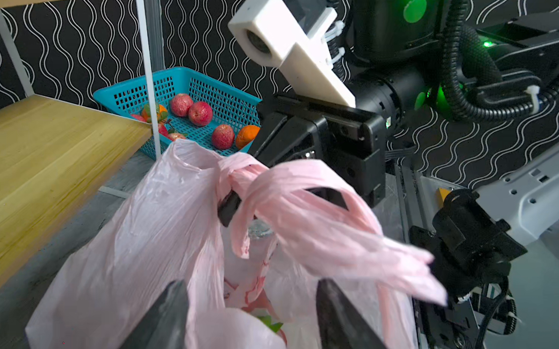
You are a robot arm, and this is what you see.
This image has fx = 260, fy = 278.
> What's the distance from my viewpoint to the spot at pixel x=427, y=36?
18.9cm
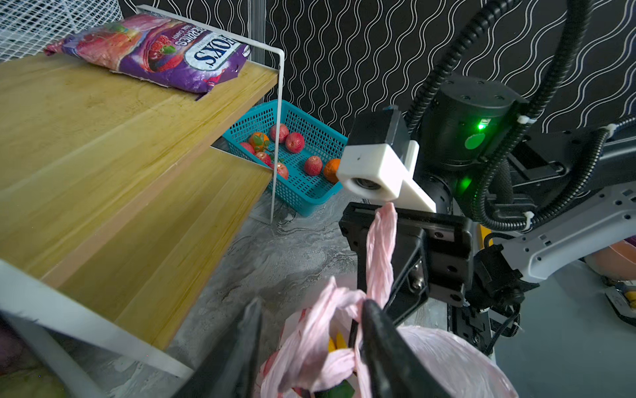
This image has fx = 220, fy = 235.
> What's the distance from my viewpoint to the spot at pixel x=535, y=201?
22.7cm
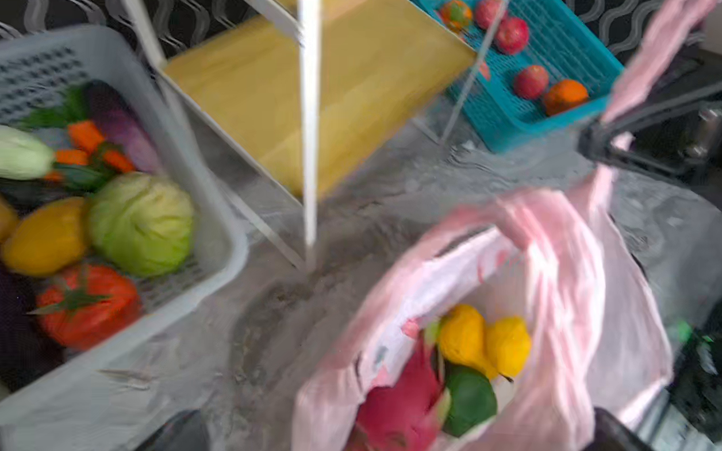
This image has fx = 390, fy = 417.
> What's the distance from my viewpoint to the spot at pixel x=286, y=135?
36.4cm
